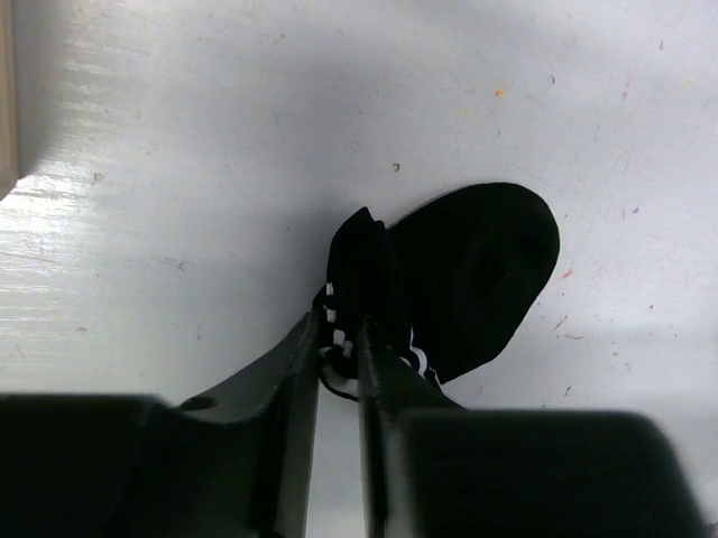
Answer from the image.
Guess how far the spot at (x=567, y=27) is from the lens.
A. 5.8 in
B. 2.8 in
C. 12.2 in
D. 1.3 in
A
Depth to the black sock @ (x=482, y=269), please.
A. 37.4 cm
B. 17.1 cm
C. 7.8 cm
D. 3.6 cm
B
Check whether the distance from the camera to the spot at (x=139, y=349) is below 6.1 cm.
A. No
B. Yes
A
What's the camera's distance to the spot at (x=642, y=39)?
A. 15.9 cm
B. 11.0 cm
A
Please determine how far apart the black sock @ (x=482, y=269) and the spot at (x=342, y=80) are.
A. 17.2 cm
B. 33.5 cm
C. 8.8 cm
C
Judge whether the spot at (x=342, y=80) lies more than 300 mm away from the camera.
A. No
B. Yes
A
